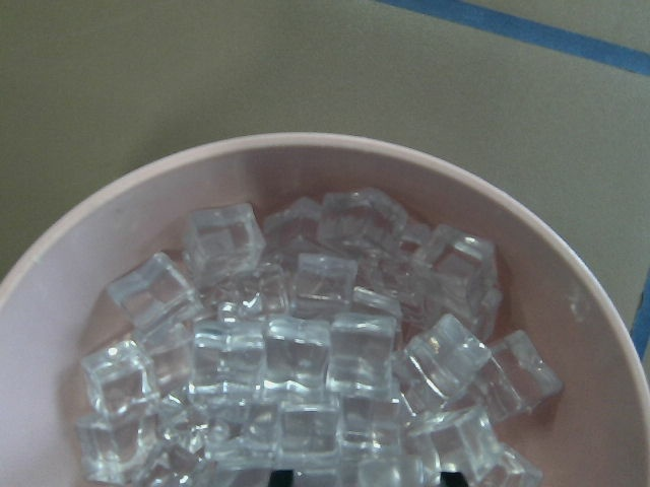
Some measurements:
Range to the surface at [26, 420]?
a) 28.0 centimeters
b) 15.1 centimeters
b)
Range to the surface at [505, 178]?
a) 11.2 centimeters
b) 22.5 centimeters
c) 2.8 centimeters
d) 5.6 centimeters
b)
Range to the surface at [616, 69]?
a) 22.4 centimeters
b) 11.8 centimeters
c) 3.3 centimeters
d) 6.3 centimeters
a)
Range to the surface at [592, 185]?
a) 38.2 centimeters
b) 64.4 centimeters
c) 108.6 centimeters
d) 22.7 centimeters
d)
